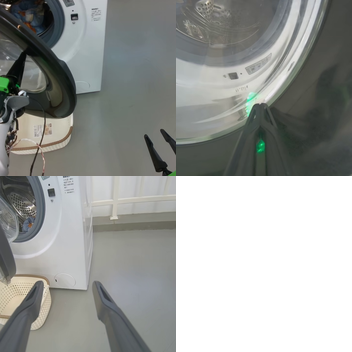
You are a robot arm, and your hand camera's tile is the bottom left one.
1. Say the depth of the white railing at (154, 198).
Approximately 1.114 m.
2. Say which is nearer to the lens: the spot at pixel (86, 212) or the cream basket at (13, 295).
It's the spot at pixel (86, 212).
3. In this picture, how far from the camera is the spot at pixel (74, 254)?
The spot at pixel (74, 254) sits about 0.485 m away.
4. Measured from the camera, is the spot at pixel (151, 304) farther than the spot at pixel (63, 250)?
Yes
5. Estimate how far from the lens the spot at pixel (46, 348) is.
Its depth is about 0.421 m.
